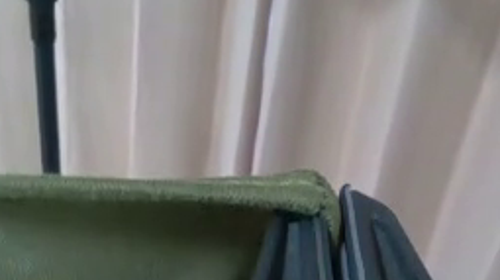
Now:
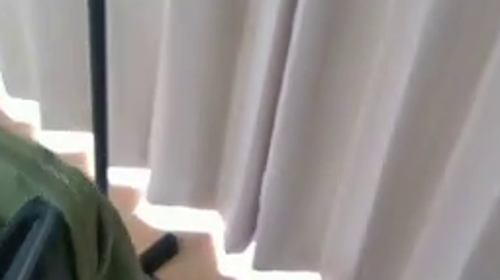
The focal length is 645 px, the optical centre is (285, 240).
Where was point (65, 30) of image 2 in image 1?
[24, 155]
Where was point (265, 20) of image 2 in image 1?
[224, 147]
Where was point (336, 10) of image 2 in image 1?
[293, 139]
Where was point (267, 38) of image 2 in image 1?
[226, 164]
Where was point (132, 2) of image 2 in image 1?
[90, 130]
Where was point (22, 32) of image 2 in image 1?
out of view
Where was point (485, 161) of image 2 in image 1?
out of view
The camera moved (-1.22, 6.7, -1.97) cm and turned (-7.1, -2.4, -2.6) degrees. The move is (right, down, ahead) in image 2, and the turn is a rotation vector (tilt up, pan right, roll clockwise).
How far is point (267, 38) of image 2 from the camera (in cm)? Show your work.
In image 1: (226, 164)
Lens distortion: small
Without the rotation = (226, 164) rotated by (7.1, 2.4, 2.6) degrees = (258, 80)
Shift in y = 80 − 38 = 42 px
Pixels from centre = 80 − 240 = -160 px
Depth = (focal length × move down − pixels from centre × move ahead) / shift = (645 × 6.7 − (-160) × (-1.97)) / 42 = (4321.5 − 315.2) / 42 = 4006.3 / 42 = 95.4 cm
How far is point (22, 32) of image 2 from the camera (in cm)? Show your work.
In image 1: out of view, so can't triangulate
Depth by eye ≈ 123.8 cm
